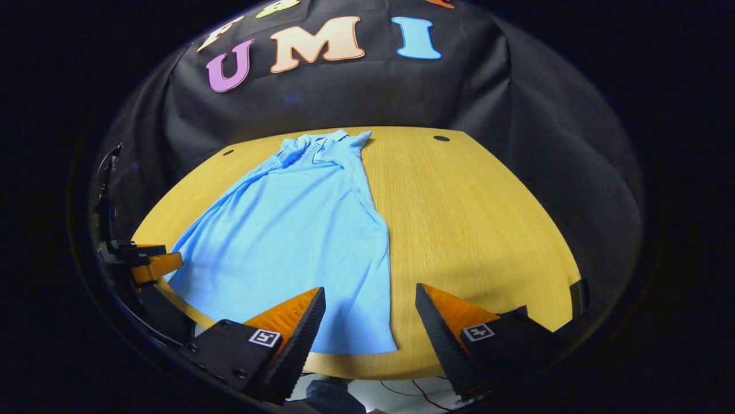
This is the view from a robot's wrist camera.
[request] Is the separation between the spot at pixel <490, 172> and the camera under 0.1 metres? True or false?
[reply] False
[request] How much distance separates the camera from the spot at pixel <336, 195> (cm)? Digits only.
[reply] 28.6
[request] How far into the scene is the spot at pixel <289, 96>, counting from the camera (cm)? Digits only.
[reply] 51.4
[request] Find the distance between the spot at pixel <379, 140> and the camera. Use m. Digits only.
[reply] 0.496
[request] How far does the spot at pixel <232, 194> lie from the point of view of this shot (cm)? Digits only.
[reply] 30.5
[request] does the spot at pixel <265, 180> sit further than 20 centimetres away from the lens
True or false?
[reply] True
